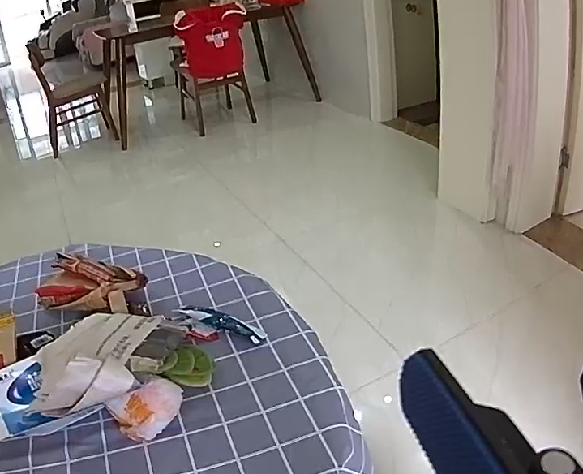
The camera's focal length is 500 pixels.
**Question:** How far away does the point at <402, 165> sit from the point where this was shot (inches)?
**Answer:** Roughly 99.6 inches.

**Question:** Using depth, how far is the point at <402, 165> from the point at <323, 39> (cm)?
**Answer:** Roughly 125.1 centimeters.

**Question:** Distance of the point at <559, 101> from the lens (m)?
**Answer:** Roughly 1.707 meters.

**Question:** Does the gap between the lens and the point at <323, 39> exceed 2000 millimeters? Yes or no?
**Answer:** Yes.

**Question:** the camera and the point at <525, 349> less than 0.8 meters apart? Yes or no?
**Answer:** No.

